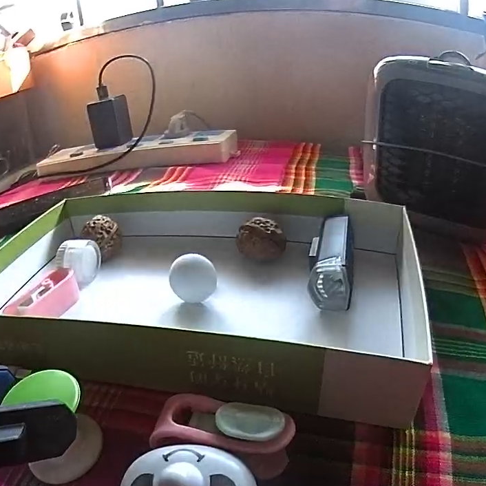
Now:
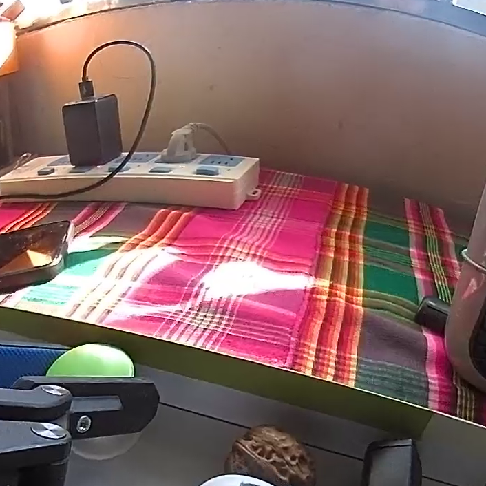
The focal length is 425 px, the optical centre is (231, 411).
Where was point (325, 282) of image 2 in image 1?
[288, 187]
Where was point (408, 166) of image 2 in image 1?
[349, 123]
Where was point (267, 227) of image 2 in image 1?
[247, 168]
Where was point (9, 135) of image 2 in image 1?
[29, 140]
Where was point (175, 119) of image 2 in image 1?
[171, 108]
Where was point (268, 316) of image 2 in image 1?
hidden
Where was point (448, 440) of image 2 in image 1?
[364, 215]
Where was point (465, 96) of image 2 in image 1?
hidden
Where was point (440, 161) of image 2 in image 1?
hidden
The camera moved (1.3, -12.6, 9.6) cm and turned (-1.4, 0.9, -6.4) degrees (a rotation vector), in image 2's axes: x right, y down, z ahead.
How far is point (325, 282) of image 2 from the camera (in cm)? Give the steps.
Same point in image 1: (288, 187)
Lens distortion: too large to triangulate
Estimated depth ≈ 24.0 cm
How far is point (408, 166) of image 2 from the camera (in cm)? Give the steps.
Same point in image 1: (349, 123)
Lens distortion: too large to triangulate
Estimated depth ≈ 35.2 cm
